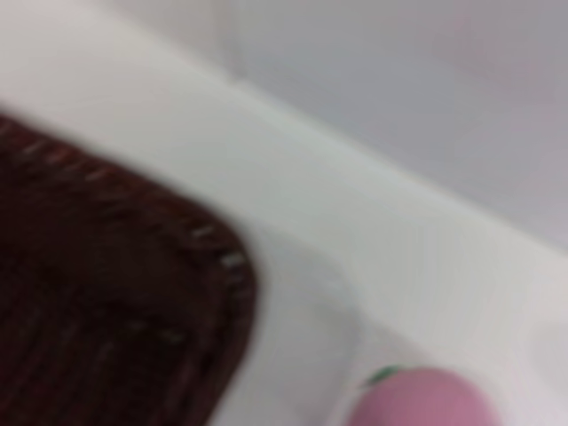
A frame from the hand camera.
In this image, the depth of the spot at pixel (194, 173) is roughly 0.42 m.
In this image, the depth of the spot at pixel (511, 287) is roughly 0.38 m.
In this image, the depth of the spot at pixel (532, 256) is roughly 0.39 m.
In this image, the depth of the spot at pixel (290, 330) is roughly 0.37 m.
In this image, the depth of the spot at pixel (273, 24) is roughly 0.36 m.
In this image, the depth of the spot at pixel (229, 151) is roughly 0.43 m.
